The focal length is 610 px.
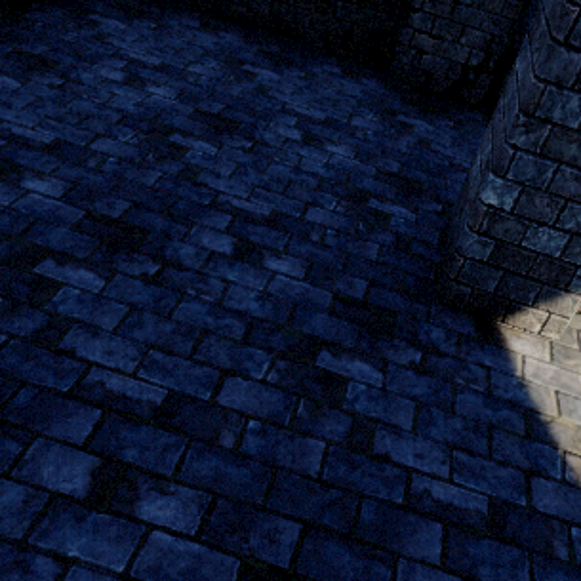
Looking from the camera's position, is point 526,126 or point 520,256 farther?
point 520,256

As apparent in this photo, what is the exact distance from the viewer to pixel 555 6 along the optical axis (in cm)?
262

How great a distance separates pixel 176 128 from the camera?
449cm

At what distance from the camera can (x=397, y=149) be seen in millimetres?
4913

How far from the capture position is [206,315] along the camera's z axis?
3293 mm

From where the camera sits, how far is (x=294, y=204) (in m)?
4.10

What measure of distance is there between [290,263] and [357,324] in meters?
0.57

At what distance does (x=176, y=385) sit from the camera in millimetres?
2972

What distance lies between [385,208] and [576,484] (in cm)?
211

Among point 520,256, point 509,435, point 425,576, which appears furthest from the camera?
point 520,256

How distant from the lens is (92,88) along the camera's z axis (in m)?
4.67

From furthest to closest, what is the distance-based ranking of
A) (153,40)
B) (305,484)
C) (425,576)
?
(153,40)
(305,484)
(425,576)

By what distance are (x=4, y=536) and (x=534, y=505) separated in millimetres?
2111

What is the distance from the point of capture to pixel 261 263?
11.9ft

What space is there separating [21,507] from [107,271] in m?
1.23

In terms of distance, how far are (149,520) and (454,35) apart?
4.79 metres

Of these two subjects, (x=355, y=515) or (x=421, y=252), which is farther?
(x=421, y=252)

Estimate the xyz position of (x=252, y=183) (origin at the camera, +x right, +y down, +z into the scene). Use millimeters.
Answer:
(-244, -755, 4180)

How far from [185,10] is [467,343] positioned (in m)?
4.69

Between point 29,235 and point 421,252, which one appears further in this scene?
point 421,252

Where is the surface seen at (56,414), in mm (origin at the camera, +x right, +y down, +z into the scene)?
(-932, 467, 2786)

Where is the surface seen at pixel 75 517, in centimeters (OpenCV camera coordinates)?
(-75, 78, 252)

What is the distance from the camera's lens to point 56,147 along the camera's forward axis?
13.3 ft
